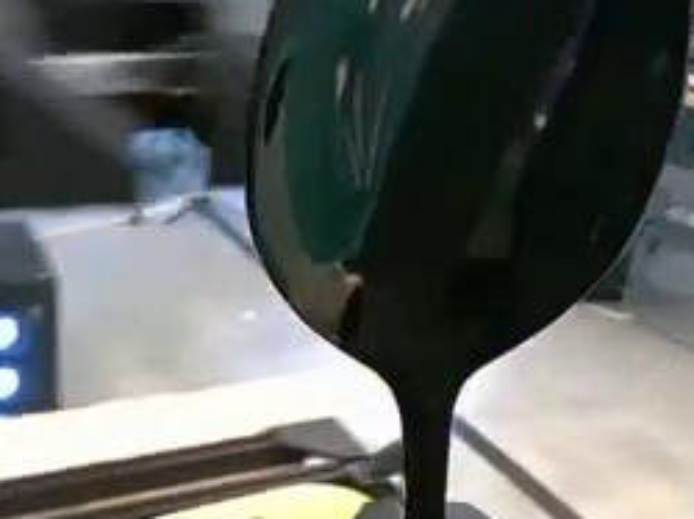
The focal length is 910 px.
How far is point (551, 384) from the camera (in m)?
2.86
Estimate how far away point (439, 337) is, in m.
0.10
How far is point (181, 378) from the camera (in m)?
2.67
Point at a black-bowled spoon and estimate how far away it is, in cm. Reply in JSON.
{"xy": [470, 109], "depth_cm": 9.0}
